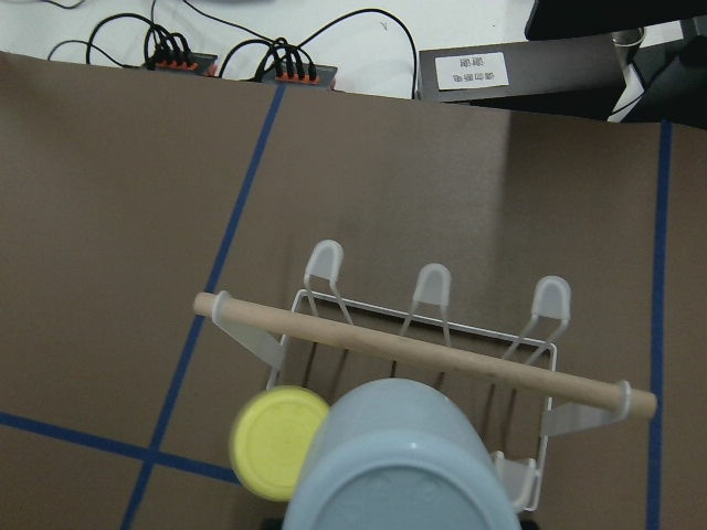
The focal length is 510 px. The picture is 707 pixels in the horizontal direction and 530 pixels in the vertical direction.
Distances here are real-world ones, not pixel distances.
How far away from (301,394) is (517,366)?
11.9 cm

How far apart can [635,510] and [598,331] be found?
139 millimetres

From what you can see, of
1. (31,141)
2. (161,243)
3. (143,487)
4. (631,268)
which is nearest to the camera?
(143,487)

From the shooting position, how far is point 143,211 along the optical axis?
20.68 inches

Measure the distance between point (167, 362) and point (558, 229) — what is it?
38.0cm

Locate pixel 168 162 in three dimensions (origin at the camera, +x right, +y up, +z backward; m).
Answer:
(-0.199, 0.107, -0.546)

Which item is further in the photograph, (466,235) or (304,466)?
(466,235)

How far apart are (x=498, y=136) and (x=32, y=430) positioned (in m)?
0.518

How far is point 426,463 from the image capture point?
0.132 m

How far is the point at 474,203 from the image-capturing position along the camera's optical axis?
495 mm

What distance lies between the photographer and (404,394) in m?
0.169

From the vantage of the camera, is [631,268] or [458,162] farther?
[458,162]

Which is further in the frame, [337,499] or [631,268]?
[631,268]

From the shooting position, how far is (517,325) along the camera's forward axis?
0.447m

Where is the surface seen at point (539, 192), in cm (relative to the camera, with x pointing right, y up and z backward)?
(17.8, 6.8, -49.2)

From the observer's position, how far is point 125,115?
575 millimetres

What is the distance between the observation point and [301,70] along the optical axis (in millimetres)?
653

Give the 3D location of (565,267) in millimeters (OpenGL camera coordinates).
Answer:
(190, -4, -462)

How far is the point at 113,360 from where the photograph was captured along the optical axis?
0.468m

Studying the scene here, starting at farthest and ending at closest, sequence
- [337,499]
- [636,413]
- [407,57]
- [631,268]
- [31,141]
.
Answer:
[407,57], [31,141], [631,268], [636,413], [337,499]

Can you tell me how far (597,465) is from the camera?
399 mm

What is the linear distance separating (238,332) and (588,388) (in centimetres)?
20.6

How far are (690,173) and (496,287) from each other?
0.726ft
